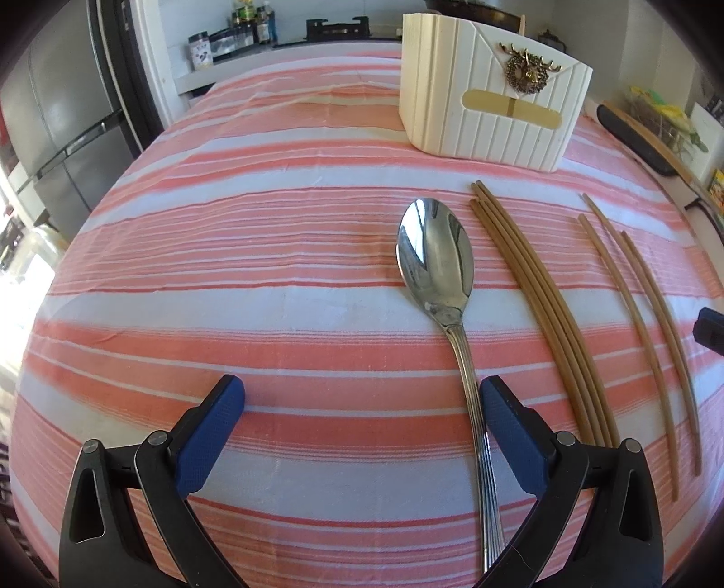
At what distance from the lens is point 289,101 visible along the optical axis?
297 mm

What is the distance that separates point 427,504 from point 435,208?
13.6cm

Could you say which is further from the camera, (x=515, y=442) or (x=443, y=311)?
(x=443, y=311)

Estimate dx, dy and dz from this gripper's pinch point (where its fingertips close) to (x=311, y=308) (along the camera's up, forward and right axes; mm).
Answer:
(30, 1, -23)

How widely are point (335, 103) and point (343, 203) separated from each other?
20.9 cm

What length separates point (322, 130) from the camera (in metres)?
0.234

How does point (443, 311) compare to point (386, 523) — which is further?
point (443, 311)

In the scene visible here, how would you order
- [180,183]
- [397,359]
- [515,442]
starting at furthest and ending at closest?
1. [180,183]
2. [397,359]
3. [515,442]

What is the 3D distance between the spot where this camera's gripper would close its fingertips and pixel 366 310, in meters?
0.030

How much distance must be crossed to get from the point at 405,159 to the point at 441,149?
0.035 m

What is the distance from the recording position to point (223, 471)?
0.090m

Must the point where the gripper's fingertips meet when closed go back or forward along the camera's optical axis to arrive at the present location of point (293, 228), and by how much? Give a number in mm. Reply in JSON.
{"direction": "forward", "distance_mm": 30}

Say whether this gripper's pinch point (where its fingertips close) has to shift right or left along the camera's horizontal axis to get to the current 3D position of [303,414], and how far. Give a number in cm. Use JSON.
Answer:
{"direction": "left", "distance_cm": 2.2}

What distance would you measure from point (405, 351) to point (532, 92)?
21.8 centimetres

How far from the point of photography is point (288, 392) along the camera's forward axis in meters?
0.110

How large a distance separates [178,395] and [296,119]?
284mm

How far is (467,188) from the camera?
0.183 metres

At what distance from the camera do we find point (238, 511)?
8.0 centimetres

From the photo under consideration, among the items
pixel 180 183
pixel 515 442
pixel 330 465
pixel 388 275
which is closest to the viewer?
pixel 515 442

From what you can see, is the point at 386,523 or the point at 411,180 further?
the point at 411,180

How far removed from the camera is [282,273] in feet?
0.470

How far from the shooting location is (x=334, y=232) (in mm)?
158

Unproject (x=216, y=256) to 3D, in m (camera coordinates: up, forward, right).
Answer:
(0.026, 0.152, -0.086)

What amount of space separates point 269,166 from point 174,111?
614 millimetres

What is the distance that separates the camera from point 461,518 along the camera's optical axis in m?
0.079

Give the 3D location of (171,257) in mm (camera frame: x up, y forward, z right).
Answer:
(28, 153, -124)

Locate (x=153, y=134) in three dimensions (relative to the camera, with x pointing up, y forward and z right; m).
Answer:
(0.437, 0.489, -0.545)
